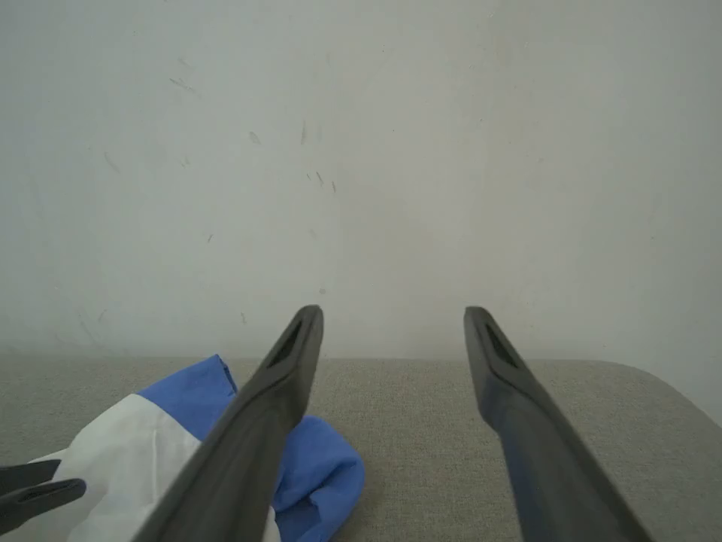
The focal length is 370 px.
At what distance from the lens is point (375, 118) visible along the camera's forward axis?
0.450 m

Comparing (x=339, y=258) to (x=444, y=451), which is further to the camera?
(x=339, y=258)

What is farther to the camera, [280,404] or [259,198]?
[259,198]

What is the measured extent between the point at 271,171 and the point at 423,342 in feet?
1.046

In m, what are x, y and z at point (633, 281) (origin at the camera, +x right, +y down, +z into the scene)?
(0.377, 0.015, 0.481)

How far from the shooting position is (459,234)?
0.487m

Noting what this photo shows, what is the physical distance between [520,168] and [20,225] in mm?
703

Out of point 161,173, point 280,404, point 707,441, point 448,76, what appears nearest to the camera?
point 280,404

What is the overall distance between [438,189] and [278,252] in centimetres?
23.5

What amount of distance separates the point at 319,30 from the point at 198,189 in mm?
251

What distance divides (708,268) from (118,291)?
0.850m

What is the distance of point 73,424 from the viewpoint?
345mm

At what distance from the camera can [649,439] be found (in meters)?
0.299

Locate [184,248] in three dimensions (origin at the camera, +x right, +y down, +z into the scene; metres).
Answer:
(-0.248, -0.031, 0.544)

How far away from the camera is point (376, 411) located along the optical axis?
1.122ft

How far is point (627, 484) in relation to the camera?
256 mm

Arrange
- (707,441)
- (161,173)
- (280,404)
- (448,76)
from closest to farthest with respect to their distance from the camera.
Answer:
(280,404) → (707,441) → (448,76) → (161,173)

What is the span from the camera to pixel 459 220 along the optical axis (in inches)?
18.95

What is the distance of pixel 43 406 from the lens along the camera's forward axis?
14.70 inches

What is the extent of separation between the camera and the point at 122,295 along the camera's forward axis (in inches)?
23.01

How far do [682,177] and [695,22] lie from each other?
17.6 centimetres

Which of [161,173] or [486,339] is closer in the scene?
[486,339]

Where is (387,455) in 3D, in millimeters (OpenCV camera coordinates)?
(21, 145, 292)
